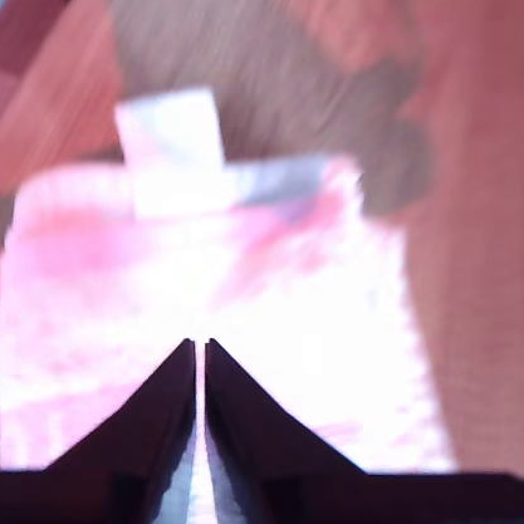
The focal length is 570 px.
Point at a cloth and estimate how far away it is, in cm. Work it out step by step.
Position in the image: (125, 264)
Edge pixels: (1, 278), (405, 281)
Span in pixels = √((405 - 1)² + (281 - 278)²) = 404 px
Physical span ≈ 14.4 cm
Distance from the camera = focal length × physical span / span in pixels = 570 × 14.4 / 404 = 20.3 cm
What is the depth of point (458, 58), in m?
0.262
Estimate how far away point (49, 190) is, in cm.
20.9
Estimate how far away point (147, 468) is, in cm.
7.7
